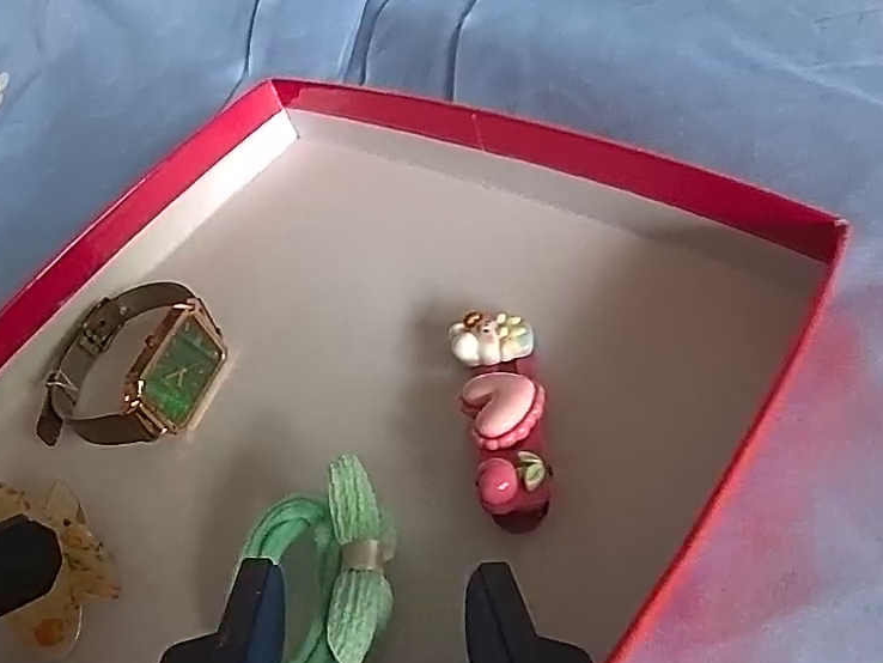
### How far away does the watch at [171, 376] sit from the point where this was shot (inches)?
It's roughly 7.8 inches from the lens.

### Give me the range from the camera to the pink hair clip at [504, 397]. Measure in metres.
It's about 0.160 metres away.

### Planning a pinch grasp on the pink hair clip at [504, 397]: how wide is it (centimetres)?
It's about 1.6 centimetres across.

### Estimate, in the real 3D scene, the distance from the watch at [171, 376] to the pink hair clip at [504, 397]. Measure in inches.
Somewhere around 3.6 inches.

